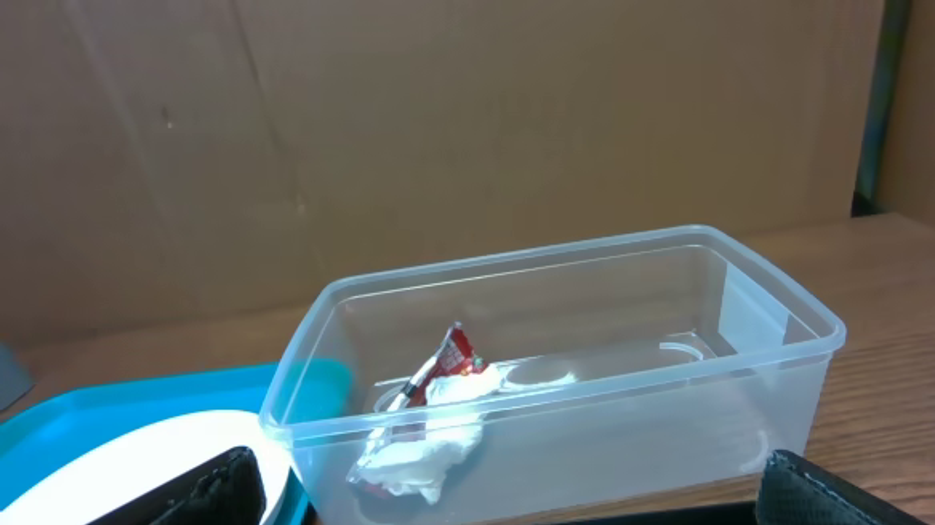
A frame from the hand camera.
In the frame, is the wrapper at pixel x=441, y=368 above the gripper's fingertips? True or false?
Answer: true
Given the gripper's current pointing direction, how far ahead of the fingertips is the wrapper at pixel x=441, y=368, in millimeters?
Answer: 245 mm
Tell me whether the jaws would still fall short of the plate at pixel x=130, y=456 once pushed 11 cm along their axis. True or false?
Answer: true
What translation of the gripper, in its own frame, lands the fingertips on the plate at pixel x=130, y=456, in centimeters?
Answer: left: 27.4 cm, then down: 19.6 cm, then forward: 21.3 cm
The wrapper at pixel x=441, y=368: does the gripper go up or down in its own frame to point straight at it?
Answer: down
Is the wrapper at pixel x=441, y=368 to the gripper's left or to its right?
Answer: left
